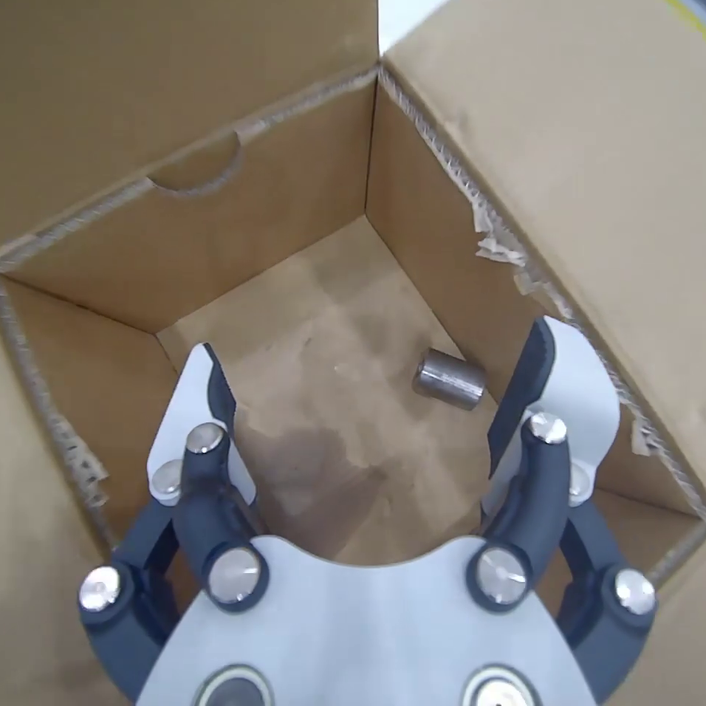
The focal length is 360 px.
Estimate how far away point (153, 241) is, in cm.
21.6
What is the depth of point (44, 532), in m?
0.140
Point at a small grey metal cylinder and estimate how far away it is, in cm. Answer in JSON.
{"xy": [449, 379], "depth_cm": 28.5}
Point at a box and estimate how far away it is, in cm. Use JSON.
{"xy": [255, 237], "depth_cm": 27.5}
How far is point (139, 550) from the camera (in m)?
0.082
